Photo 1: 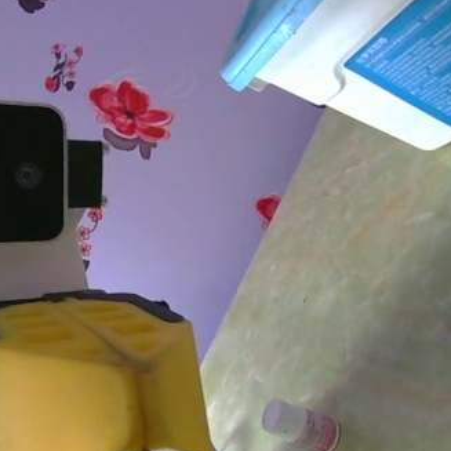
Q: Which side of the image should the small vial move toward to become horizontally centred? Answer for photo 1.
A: left
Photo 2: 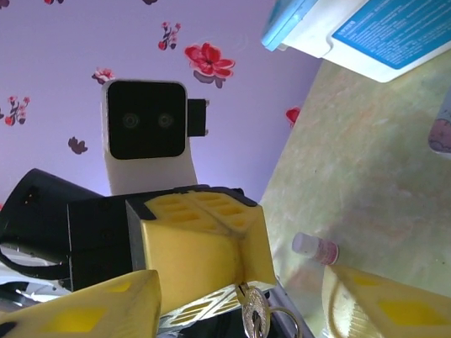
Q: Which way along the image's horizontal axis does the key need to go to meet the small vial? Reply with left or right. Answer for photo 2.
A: right
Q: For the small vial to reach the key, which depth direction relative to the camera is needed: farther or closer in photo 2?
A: closer
